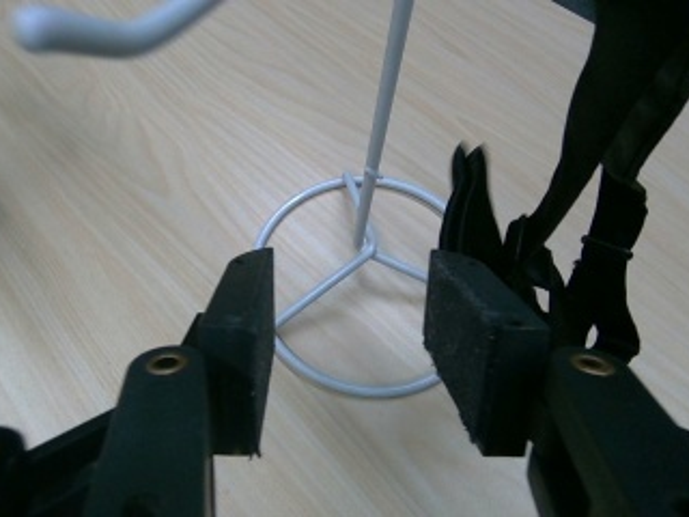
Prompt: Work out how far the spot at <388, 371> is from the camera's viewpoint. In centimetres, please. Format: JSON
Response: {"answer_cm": 24.7}

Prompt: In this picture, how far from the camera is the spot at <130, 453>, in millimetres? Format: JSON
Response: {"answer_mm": 51}

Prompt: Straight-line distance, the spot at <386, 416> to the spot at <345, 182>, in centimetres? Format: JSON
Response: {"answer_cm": 14.4}

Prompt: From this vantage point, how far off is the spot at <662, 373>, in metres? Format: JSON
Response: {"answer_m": 0.257}

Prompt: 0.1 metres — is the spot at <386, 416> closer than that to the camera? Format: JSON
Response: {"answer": false}

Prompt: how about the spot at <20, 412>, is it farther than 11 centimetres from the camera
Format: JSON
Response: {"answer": true}

